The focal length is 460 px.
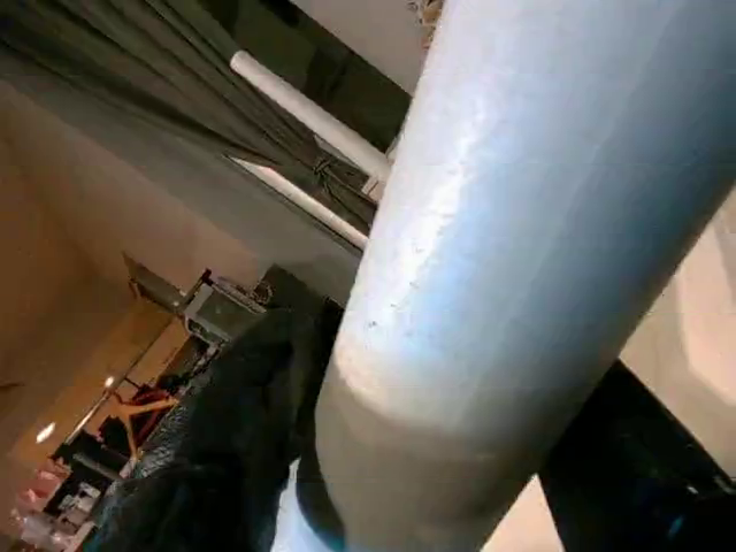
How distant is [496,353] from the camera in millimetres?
60
